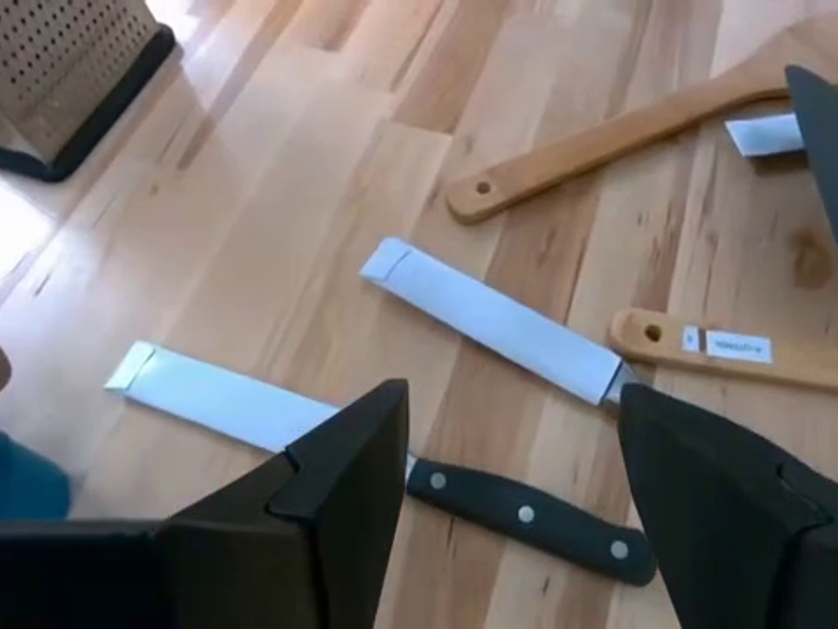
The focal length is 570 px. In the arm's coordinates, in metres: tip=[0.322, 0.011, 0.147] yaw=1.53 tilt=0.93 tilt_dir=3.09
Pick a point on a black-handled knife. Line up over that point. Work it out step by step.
Black-handled knife: pixel (526, 516)
Going straight down, the gripper lands at: (487, 557)
Offset right in the picture ≈ 0.015 m
Offset up in the picture ≈ 0.012 m
Picture right, in the arm's axes = (cos(yaw), sin(yaw)) = (cos(1.53), sin(1.53)) = (0.041, 0.999)
Picture up, in the arm's axes = (-sin(yaw), cos(yaw)) = (-0.999, 0.041)
Move = offset right × picture right + offset up × picture up = 0.015 × (0.041, 0.999) + 0.012 × (-0.999, 0.041) = (-0.011, 0.015) m
Target = tip + move = (0.322, 0.011) + (-0.011, 0.015) = (0.311, 0.026) m
Length of the move = √((-0.011)² + 0.015²) = 0.019 m
Lined up before moving (within 0.02 m)? 0.019 < 0.02, so yes
